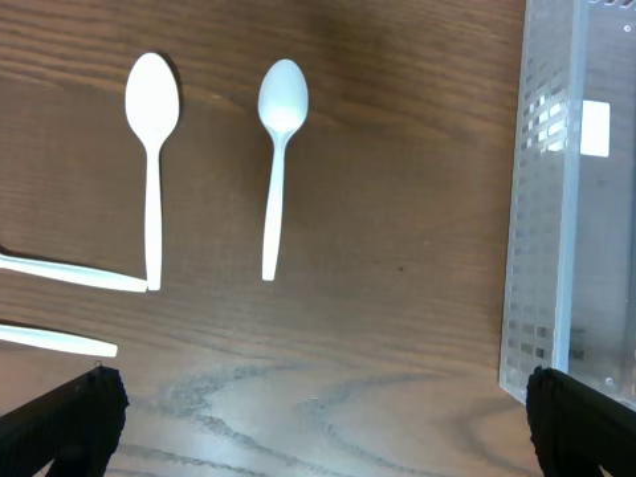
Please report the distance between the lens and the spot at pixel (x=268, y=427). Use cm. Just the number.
31.1

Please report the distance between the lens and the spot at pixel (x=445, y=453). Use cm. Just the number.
32.1

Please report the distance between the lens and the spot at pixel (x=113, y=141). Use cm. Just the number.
31.5

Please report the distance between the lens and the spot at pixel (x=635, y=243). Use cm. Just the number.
34.0

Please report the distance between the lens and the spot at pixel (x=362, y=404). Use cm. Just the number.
31.8

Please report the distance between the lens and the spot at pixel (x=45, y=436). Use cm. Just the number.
7.2

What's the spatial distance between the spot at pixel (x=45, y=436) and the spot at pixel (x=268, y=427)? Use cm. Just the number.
26.1

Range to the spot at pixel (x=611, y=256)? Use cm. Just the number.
34.1

